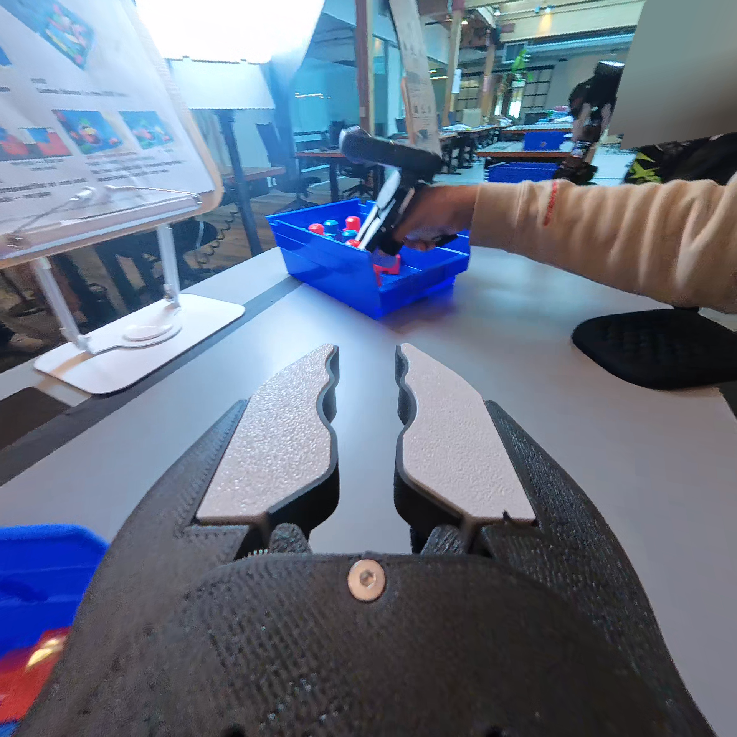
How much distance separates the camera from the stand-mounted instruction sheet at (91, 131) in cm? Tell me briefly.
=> 31.5 cm or so.
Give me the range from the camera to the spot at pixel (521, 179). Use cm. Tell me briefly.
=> I'd say 123.3 cm.
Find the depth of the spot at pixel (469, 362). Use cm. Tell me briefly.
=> About 36.9 cm.
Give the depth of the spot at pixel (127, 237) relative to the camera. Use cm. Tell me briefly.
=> Roughly 147.0 cm.
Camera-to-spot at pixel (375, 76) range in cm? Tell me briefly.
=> The spot at pixel (375, 76) sits about 493.7 cm away.
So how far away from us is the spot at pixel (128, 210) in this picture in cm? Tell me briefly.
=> 33.3 cm, roughly.
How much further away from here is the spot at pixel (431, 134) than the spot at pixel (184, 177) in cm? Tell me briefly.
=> 73.6 cm behind.
